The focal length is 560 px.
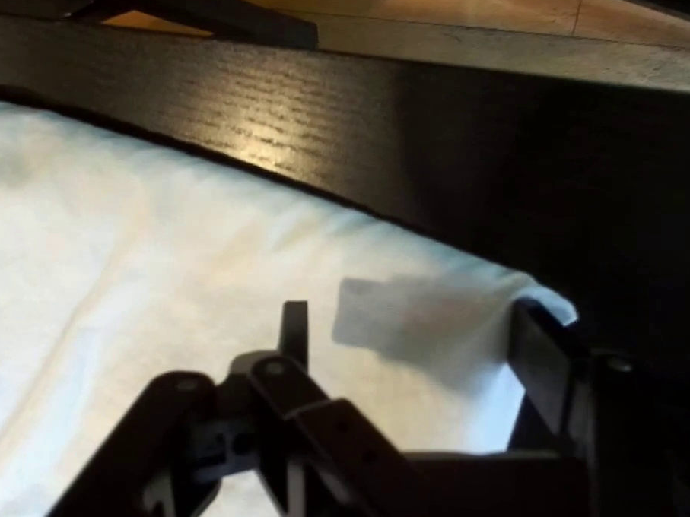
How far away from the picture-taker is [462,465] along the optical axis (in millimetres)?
95

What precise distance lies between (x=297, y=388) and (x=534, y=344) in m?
0.071

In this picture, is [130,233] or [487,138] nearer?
[487,138]

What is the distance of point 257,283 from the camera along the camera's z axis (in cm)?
19.4

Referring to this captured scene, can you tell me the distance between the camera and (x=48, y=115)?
0.654 feet

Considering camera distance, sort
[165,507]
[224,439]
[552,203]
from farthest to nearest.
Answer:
[552,203] > [224,439] > [165,507]

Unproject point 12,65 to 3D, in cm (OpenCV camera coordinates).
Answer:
(-12.8, -7.5, 20.9)

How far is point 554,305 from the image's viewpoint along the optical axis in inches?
6.67

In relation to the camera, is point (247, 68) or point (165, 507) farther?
point (247, 68)

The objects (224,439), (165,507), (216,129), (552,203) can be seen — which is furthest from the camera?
(216,129)

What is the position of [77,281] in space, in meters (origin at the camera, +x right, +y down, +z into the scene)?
(-0.100, 0.009, 0.204)

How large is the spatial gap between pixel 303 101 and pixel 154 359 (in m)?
0.108

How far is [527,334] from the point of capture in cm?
15.5

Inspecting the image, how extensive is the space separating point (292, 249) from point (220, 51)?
0.233ft

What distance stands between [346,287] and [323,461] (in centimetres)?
10.0

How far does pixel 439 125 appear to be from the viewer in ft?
0.572

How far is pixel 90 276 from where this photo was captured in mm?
203

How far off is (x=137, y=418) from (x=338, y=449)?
0.040m

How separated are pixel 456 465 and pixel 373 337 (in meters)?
0.090

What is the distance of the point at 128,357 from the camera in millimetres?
206

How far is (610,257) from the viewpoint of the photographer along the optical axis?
0.171 m

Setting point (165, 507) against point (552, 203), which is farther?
point (552, 203)

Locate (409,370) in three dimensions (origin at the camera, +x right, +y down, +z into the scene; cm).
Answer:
(2.0, 3.6, 18.0)
